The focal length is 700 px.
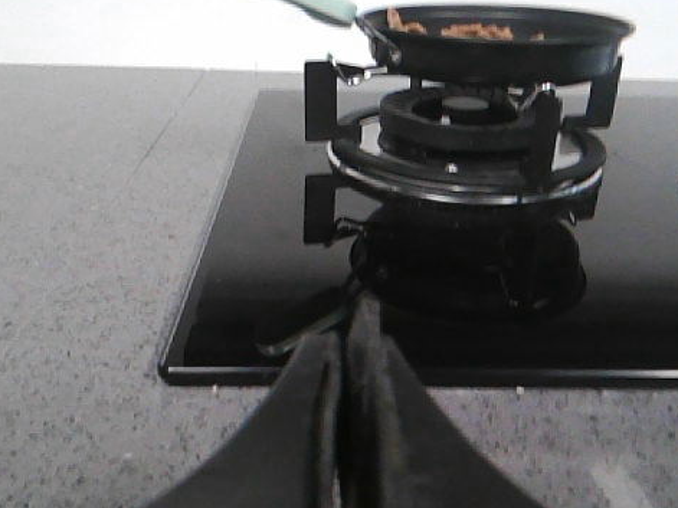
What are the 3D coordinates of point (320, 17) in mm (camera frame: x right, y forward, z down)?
(-10, 375, -127)

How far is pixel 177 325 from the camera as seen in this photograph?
0.277m

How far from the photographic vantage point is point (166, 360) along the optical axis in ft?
0.842

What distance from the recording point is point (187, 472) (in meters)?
0.212

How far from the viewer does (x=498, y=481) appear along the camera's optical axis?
3.01 inches

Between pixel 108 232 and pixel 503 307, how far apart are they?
0.653 ft

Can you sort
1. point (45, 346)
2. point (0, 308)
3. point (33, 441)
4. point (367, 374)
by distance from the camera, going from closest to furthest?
point (367, 374), point (33, 441), point (45, 346), point (0, 308)

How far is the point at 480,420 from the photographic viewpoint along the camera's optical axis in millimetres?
234

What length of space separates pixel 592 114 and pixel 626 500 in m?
0.338

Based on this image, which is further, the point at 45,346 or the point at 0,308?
the point at 0,308

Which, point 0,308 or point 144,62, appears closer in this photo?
point 0,308

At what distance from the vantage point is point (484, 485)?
0.075 metres

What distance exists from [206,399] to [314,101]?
23.5cm

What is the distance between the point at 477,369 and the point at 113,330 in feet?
0.460

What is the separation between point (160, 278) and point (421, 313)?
11.7cm

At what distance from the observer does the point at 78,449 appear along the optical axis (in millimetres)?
220

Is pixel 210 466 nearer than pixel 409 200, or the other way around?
pixel 210 466

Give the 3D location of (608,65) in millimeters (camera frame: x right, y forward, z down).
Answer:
(147, 380, -103)

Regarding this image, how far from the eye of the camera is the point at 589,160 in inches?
16.80

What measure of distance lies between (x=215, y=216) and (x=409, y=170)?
0.113 m

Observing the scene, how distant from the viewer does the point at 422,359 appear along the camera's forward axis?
260mm

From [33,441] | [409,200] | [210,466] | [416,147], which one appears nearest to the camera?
[210,466]

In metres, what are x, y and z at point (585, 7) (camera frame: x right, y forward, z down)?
(0.243, 0.686, -0.243)
